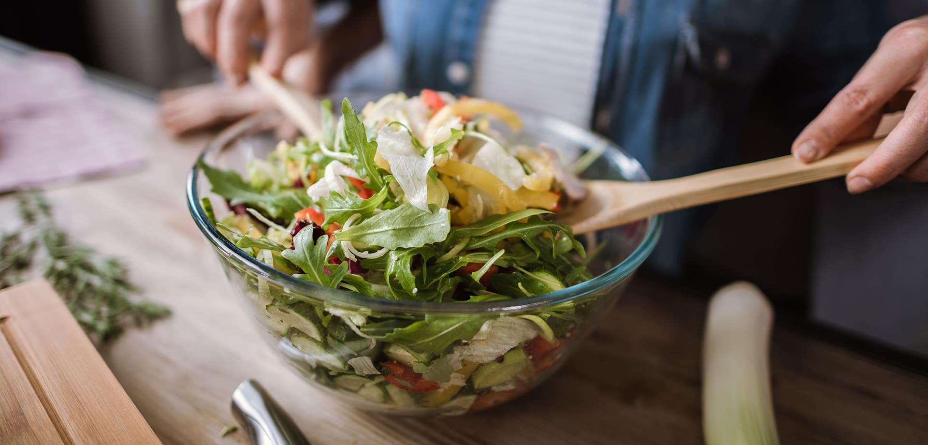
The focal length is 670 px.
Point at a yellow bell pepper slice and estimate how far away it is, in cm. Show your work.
Pixel: (470, 112)
Opposite edges: (429, 120), (518, 114)
Apparent size = √((518 - 429)² + (120 - 114)²) = 89 px
Physical size ≈ 5.5 cm
Depth = focal length × physical size / apparent size = 670 × 5.5 / 89 = 41.4 cm
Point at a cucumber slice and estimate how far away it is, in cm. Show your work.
Pixel: (291, 319)
Opposite edges: (266, 314), (318, 327)
Apparent size = √((318 - 266)² + (327 - 314)²) = 54 px
Physical size ≈ 2.7 cm
Depth = focal length × physical size / apparent size = 670 × 2.7 / 54 = 33.5 cm
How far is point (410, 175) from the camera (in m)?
0.340
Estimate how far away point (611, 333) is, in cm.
47.6
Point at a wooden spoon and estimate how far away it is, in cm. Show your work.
Pixel: (704, 187)
Opposite edges: (557, 218), (877, 146)
Apparent size = √((877 - 557)² + (218 - 146)²) = 328 px
Physical size ≈ 19.6 cm
Depth = focal length × physical size / apparent size = 670 × 19.6 / 328 = 40.0 cm
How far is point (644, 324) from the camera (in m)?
0.486
